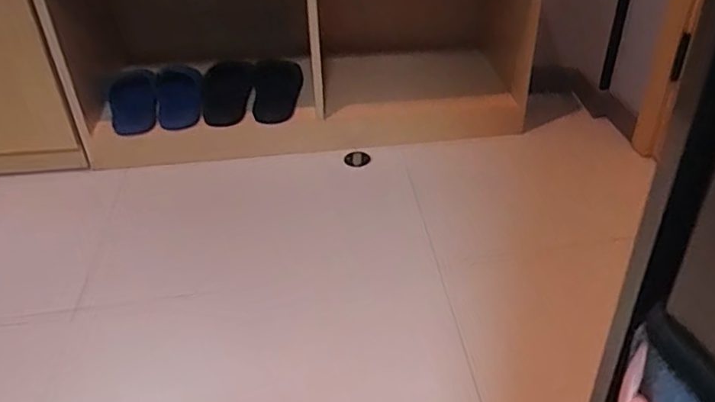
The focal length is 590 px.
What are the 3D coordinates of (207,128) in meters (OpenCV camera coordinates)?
(-0.317, -0.158, 1.318)

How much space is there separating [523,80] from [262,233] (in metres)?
0.736

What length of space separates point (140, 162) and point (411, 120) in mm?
594

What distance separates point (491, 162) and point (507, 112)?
14.0cm

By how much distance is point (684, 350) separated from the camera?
13.9cm

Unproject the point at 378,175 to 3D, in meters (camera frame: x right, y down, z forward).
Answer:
(0.050, -0.057, 1.337)

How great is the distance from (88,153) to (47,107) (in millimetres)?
120

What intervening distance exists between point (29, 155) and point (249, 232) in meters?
0.470

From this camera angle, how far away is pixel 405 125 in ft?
4.462

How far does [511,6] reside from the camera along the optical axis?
4.248ft

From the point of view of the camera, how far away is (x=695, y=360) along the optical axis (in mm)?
136

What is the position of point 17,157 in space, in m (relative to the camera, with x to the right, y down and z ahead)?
(-0.689, -0.093, 1.311)

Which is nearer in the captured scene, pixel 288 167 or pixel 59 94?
pixel 59 94

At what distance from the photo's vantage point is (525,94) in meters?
1.428

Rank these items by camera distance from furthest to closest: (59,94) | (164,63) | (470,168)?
(164,63)
(470,168)
(59,94)

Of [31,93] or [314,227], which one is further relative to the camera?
[314,227]

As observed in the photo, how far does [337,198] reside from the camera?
137.5 cm

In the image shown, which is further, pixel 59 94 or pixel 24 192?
pixel 24 192

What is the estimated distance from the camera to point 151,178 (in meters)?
1.368

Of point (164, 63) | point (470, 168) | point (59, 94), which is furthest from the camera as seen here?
point (164, 63)

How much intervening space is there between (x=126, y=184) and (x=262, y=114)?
336 mm

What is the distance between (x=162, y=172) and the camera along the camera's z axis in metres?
1.363

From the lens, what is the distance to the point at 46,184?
53.38 inches
